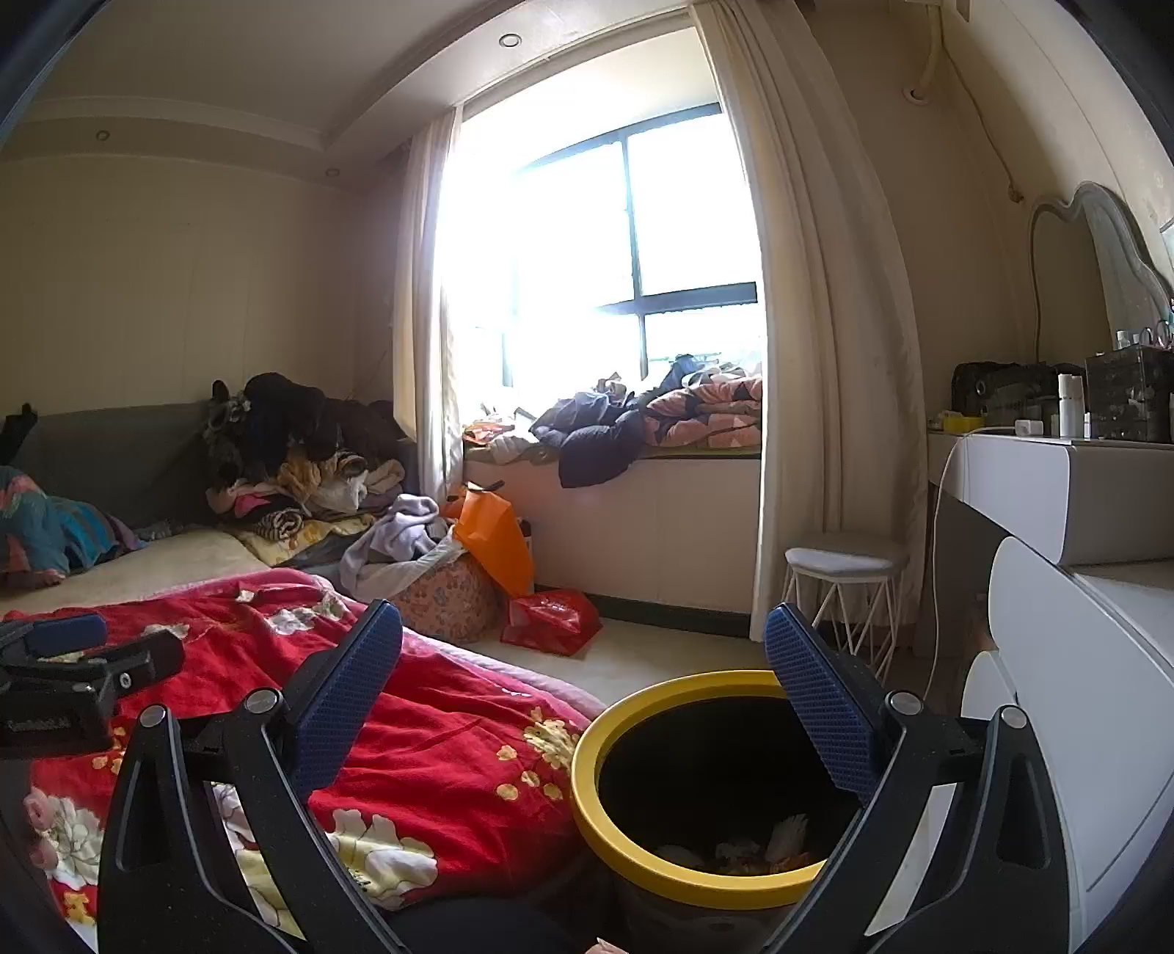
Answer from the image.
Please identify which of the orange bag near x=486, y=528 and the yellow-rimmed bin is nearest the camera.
yellow-rimmed bin

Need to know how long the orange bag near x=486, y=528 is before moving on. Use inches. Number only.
16.0

